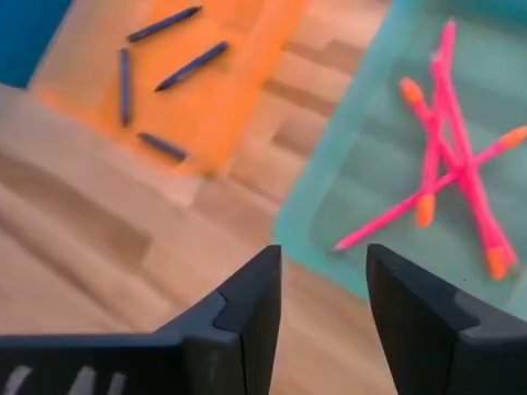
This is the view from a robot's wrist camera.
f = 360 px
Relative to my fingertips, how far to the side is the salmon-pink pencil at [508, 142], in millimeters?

156 mm right

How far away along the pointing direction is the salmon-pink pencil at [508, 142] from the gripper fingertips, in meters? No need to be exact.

0.18 m

